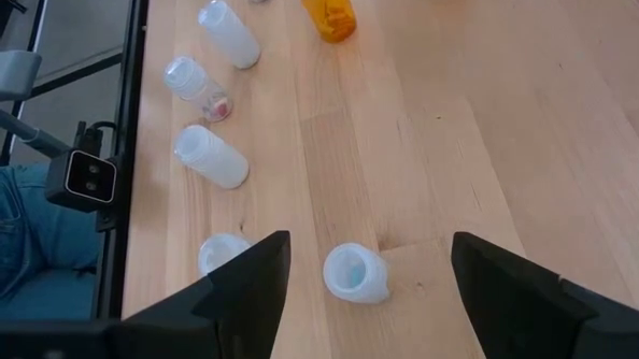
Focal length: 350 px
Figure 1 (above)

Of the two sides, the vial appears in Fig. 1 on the left.
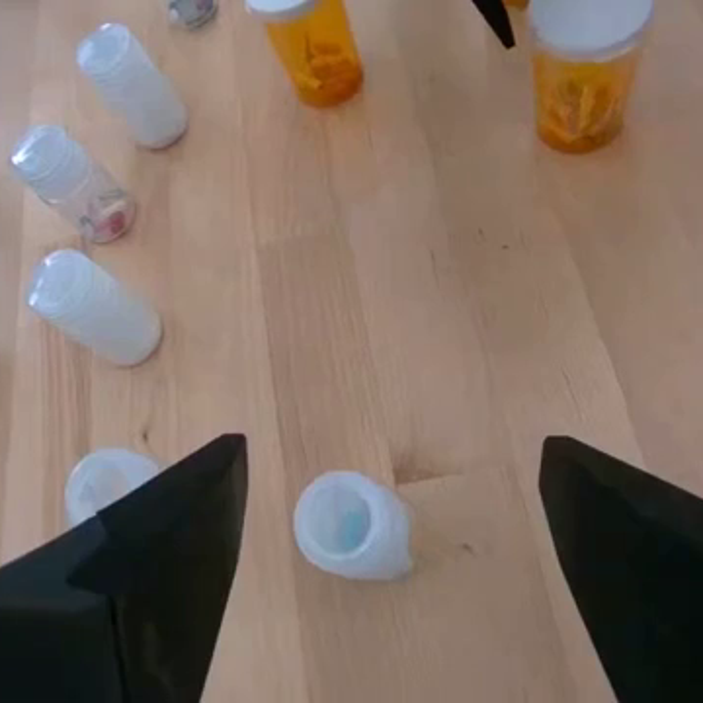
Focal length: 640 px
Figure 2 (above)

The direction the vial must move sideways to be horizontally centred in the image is right.
